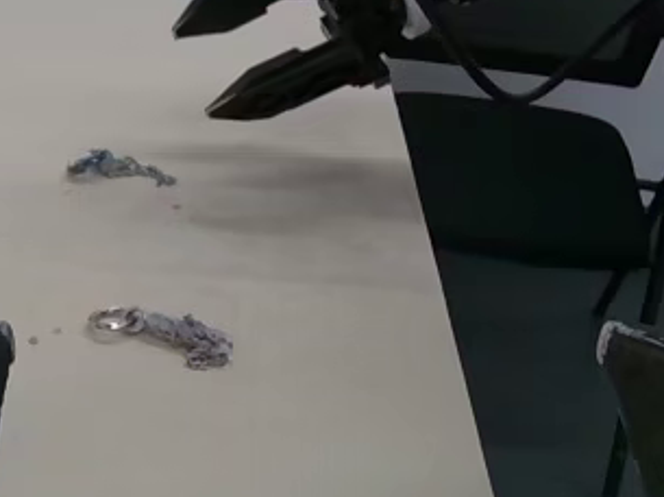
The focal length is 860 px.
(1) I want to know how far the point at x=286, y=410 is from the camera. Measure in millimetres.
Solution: The point at x=286, y=410 lies at roughly 319 millimetres from the camera.
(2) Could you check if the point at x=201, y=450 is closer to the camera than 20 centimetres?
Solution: No
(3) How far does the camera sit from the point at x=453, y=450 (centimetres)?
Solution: In this image, the depth of the point at x=453, y=450 is roughly 31.1 centimetres.
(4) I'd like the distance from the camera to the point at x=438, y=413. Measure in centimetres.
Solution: The point at x=438, y=413 is at a depth of 32.6 centimetres.
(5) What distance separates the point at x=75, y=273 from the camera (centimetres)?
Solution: The point at x=75, y=273 appears at a camera distance of 37.9 centimetres.
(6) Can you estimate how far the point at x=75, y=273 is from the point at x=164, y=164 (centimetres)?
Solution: The point at x=164, y=164 and the point at x=75, y=273 are 11.3 centimetres apart.
